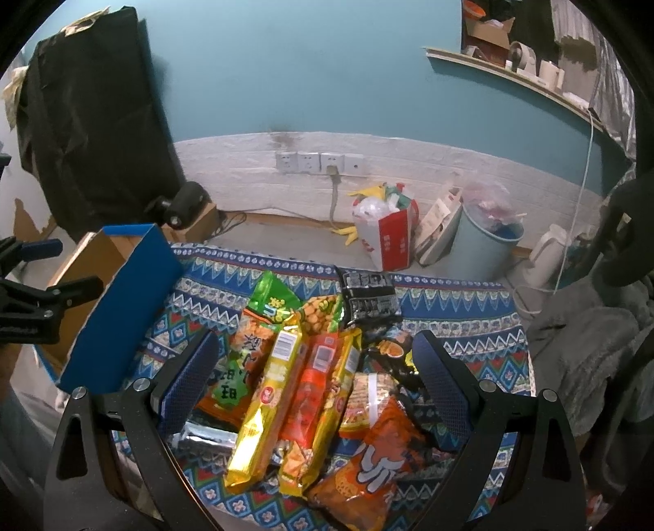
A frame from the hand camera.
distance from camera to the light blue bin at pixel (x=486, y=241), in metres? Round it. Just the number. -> 0.62
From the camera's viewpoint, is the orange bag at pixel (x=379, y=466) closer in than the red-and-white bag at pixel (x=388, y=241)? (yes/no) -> yes
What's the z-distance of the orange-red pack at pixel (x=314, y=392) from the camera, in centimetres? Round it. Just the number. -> 25
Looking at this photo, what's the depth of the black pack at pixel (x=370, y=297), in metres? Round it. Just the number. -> 0.33
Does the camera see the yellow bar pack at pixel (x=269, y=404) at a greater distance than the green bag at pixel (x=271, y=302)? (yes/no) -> no
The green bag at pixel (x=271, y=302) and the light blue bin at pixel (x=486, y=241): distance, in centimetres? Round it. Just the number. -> 64
